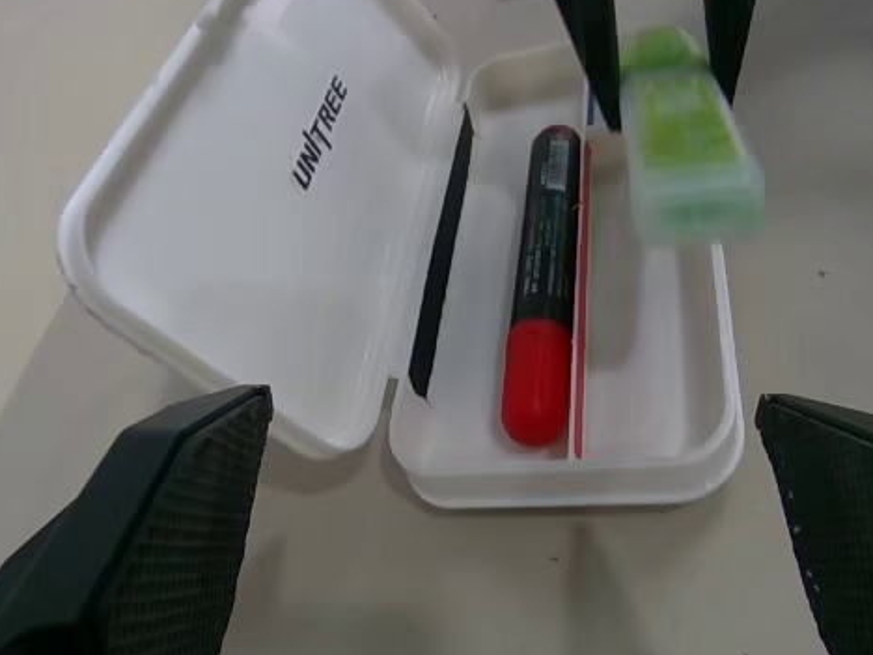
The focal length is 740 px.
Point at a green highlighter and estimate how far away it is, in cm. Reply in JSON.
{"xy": [696, 185], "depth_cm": 14.3}
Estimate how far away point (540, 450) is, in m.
0.180
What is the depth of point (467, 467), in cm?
17.2
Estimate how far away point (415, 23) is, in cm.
26.3
